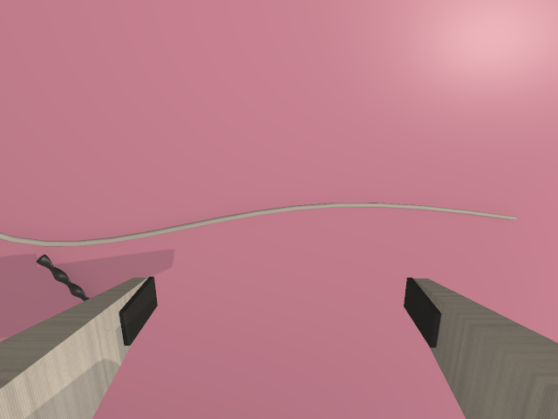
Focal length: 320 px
**Question:** Left or right: where is the drill bit located at (62, 278) relative to the jaws?
**Answer:** It's left for the drill bit located at (62, 278).

**Question:** The spot at pixel (512, 56) right of the gripper? (Y/N)
**Answer:** Y

**Question:** How far back from the lens is the drill bit located at (62, 278)? A rough figure will do.
**Answer:** Looks like 19 cm.

**Question:** Along the approach direction, how far is the spot at pixel (261, 415) past the fingertips? A rough figure will do.
**Answer:** Estimated 16 cm.

